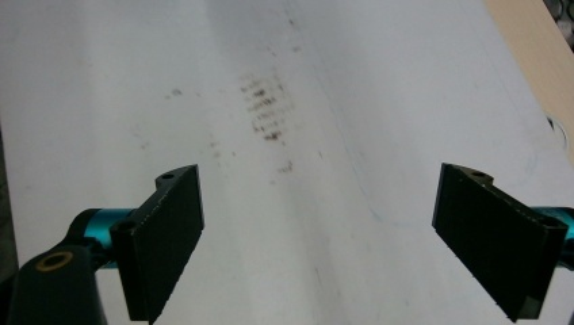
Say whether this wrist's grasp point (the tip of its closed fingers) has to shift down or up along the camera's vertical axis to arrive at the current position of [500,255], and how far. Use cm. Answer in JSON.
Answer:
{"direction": "down", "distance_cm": 1.7}

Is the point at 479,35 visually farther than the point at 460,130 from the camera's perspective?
Yes

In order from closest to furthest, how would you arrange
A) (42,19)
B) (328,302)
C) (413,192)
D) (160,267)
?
1. (160,267)
2. (328,302)
3. (413,192)
4. (42,19)

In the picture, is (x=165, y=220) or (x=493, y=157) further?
(x=493, y=157)

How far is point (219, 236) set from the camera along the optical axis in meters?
0.26

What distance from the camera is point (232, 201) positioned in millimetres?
263

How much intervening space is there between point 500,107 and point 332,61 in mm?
174

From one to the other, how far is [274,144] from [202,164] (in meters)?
0.07

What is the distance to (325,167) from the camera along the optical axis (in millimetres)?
273

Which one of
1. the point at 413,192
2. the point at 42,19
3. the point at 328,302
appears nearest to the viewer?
the point at 328,302

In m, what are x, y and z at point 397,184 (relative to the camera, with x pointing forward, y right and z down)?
(0.271, 0.102, 0.021)

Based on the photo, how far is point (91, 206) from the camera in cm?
25.8

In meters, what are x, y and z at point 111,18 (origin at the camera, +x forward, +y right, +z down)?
(0.298, -0.179, -0.147)

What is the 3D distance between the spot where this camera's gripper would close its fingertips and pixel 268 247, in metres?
0.16

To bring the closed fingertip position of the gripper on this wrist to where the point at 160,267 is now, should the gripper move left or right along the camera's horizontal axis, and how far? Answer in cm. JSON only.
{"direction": "left", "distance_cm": 4.0}

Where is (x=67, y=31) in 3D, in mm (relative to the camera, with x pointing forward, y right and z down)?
(294, -221, -131)

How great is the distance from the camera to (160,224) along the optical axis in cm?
7.5

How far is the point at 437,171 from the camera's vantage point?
0.905 ft

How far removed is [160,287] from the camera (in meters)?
0.07

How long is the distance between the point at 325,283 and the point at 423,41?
0.26 metres

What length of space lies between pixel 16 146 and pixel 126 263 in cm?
29.6

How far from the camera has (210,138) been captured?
0.28 metres

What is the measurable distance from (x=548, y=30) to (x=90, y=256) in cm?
47.2

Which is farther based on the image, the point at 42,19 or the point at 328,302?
the point at 42,19

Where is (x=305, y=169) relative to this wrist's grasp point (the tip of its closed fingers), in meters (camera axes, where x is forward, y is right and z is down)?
(0.159, 0.008, 0.001)

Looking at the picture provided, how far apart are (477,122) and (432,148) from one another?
5.5 cm

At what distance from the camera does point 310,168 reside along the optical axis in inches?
10.70
